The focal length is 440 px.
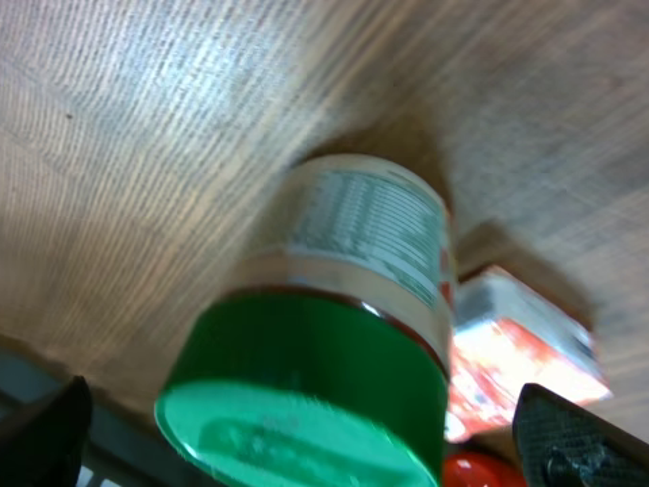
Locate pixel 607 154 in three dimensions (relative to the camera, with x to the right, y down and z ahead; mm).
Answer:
(76, -24, 121)

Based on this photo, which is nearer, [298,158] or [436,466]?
[436,466]

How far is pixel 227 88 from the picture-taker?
0.135 m

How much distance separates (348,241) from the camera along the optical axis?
0.340 feet

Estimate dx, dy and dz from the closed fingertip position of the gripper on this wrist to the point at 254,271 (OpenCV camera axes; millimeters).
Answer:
(-12, -28, 8)

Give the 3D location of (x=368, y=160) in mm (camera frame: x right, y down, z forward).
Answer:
(13, -25, 131)

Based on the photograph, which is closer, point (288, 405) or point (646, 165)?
point (288, 405)

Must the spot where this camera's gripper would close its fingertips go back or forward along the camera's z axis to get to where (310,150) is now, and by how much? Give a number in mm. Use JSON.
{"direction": "forward", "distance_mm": 48}

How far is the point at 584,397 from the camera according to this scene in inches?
5.94

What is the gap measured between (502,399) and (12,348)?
0.339 m

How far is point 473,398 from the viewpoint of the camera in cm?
16.3

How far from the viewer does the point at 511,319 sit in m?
0.138

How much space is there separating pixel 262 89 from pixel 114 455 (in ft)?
1.063

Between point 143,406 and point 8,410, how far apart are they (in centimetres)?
9.2

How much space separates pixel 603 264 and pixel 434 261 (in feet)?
0.227

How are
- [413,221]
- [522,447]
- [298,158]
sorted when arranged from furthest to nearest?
[298,158]
[413,221]
[522,447]

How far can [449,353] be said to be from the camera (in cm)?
10.6

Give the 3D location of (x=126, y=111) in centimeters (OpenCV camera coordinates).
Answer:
(-6.9, -4.6, 14.9)

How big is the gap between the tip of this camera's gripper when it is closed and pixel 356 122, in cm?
8.1

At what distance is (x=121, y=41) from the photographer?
132 millimetres

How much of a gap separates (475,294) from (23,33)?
17.3 centimetres

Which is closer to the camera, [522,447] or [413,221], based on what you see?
[522,447]

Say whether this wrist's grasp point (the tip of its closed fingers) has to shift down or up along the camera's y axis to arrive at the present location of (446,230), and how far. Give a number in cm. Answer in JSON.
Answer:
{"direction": "up", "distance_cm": 3.8}

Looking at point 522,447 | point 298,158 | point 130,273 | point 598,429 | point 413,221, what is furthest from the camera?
point 130,273

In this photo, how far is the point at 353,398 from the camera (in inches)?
3.13

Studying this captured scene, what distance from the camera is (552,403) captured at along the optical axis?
3.31 inches

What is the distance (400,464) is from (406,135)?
0.088 m
